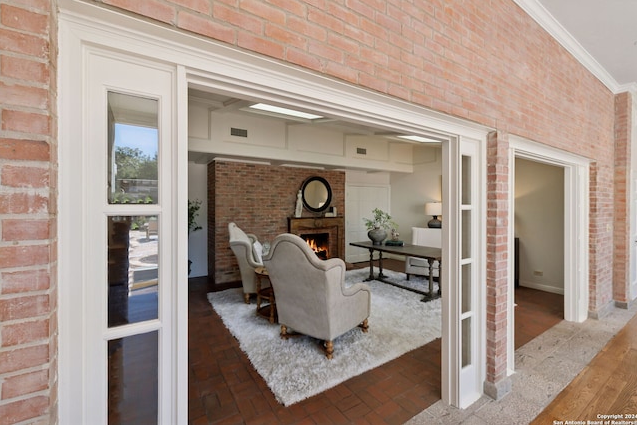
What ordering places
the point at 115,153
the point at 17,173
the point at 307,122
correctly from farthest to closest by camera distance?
the point at 307,122, the point at 115,153, the point at 17,173

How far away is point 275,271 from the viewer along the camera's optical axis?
2.82 meters

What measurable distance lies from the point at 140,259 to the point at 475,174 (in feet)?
7.18

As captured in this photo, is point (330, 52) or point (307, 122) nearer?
point (330, 52)

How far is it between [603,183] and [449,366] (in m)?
3.63

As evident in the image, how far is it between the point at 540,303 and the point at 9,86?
5572 mm

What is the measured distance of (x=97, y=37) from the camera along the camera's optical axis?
0.89 meters

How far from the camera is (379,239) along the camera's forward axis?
525 cm

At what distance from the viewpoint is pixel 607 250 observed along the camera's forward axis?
3853 mm

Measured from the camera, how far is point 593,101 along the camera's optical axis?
346cm

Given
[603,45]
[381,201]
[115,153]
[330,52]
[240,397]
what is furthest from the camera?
[381,201]

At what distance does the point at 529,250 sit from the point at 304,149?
14.3 ft

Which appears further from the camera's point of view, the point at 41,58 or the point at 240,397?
the point at 240,397

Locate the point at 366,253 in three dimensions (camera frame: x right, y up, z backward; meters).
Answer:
(1.26, -1.08, -7.32)

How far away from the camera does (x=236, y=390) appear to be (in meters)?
2.17

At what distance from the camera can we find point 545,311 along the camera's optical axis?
3816 millimetres

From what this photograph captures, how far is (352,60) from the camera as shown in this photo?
4.42 ft

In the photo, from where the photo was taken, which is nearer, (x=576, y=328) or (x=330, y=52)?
(x=330, y=52)

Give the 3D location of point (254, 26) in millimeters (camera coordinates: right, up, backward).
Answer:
(-248, 722, -1080)

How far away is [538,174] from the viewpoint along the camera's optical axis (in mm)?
4684

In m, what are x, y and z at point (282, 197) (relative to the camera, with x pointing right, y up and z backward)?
(-0.74, 0.31, -5.71)

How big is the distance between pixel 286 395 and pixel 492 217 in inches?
81.2

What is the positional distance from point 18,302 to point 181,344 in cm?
48
